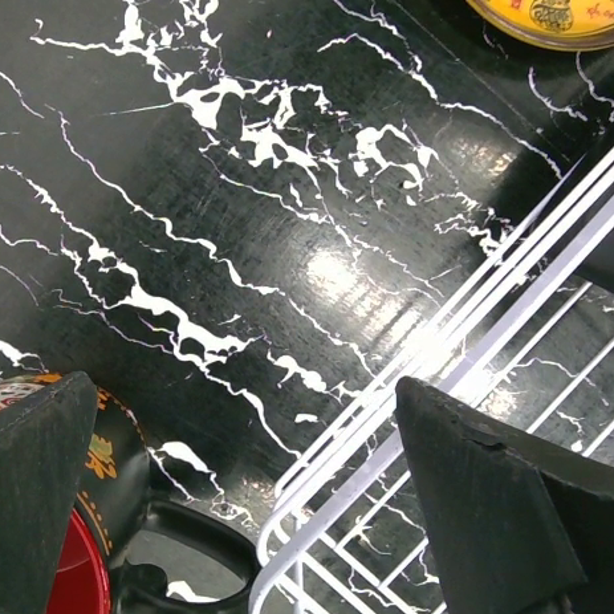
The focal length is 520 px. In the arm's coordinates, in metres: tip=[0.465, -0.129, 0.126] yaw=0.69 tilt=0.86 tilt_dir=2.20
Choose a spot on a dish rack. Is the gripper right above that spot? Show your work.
Dish rack: pixel (342, 543)
Where the gripper would land: (235, 359)
Offset right in the image: about 0.058 m
Offset up in the image: about -0.097 m
Image right, in the arm's axes = (cos(yaw), sin(yaw)) = (cos(0.69), sin(0.69)) = (0.771, 0.637)
Image up, in the arm's axes = (-sin(yaw), cos(yaw)) = (-0.637, 0.771)
Move = offset right * image right + offset up * image up = 0.058 * (0.771, 0.637) + (-0.097) * (-0.637, 0.771) = (0.107, -0.038) m
Goal = tip + move = (0.465, -0.129) + (0.107, -0.038) = (0.572, -0.167) m
Length of the move = sqrt(0.107^2 + (-0.038)^2) = 0.114 m
Lined up (within 0.02 m)? 0.114 >= 0.02, so no
